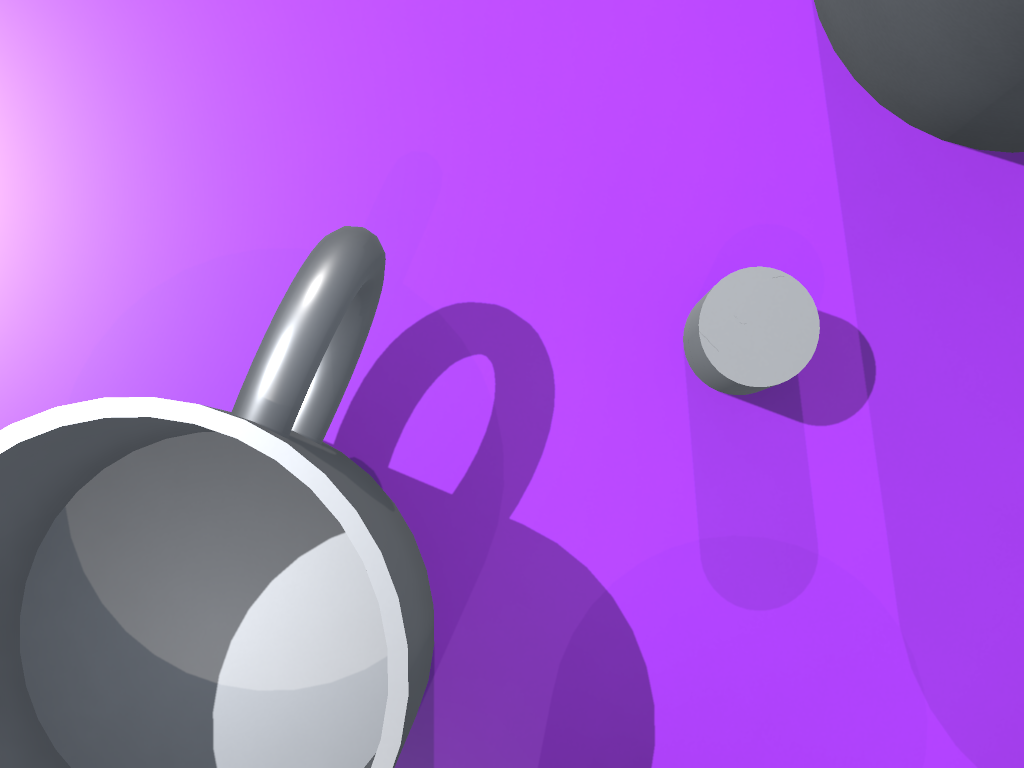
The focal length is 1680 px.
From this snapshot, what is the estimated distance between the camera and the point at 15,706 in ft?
1.016

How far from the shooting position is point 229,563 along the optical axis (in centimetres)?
32.1

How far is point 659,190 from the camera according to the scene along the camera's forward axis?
12.95 inches

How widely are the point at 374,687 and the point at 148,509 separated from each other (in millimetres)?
55

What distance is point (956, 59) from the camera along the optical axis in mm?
285

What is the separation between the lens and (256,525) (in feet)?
1.054

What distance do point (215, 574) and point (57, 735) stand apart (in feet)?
0.140

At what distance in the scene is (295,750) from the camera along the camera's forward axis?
12.55 inches

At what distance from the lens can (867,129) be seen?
0.329m

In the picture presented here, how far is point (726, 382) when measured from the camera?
30.5 cm

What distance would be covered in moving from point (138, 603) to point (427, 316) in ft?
0.256

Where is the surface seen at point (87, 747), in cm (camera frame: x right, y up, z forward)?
(-8.1, -6.9, 31.9)

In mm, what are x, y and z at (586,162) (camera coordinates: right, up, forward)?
(15, 44, 329)

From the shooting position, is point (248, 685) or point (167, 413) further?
point (248, 685)

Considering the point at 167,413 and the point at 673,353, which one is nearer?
the point at 167,413

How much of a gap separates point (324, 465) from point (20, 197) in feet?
0.350

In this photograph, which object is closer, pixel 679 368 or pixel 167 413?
pixel 167 413
